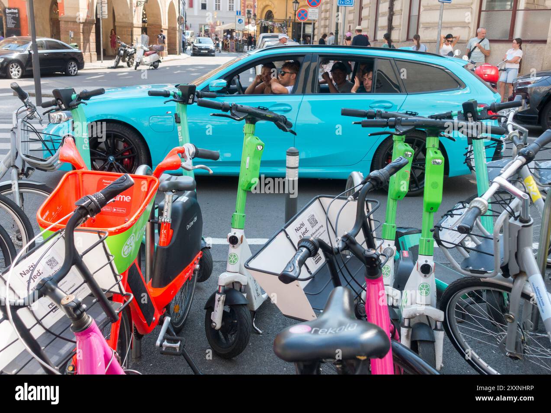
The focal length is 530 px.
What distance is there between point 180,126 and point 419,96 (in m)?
3.34

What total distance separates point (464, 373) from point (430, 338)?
514mm

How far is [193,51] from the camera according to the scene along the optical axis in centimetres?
4783

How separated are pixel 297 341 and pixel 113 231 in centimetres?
116

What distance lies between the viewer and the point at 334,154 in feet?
20.4

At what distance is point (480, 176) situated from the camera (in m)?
3.55

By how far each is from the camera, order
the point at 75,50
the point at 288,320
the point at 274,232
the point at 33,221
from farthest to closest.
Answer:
1. the point at 75,50
2. the point at 274,232
3. the point at 33,221
4. the point at 288,320

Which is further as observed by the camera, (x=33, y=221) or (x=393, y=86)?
(x=393, y=86)

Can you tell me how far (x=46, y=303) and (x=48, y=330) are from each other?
14 cm

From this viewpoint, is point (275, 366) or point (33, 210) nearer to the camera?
point (275, 366)

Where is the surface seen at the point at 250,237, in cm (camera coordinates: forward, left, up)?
(515, 25, -30)

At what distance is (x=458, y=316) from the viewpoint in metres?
3.05

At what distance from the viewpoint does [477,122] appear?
3.07 meters

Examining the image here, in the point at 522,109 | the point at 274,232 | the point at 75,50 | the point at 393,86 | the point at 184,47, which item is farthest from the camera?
the point at 184,47

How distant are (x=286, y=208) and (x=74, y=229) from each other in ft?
7.93

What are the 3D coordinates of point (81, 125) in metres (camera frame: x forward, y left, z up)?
(3.85, 1.41, 0.59)

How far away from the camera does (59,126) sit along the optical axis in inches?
244

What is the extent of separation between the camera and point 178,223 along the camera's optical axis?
3.08m

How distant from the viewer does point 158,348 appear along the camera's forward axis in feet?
10.4

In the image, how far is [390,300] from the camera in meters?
2.95

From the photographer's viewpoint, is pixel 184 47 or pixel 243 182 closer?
pixel 243 182

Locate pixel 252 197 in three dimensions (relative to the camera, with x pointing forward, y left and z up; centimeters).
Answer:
(660, 29, 12)

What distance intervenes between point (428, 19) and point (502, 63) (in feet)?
19.5
